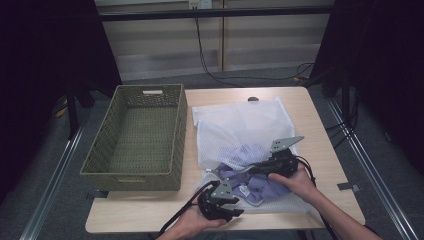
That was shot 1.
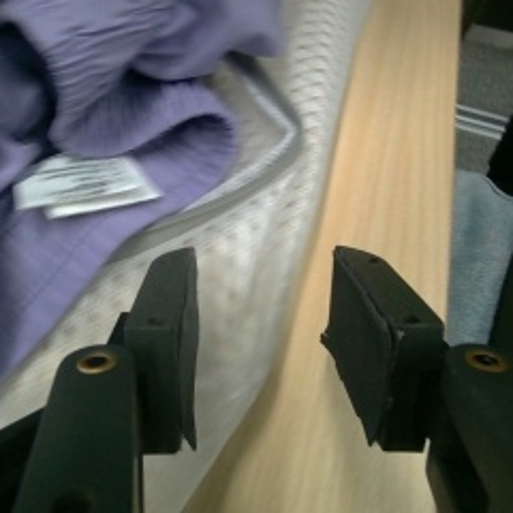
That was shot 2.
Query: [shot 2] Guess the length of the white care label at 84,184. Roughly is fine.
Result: 0.03 metres
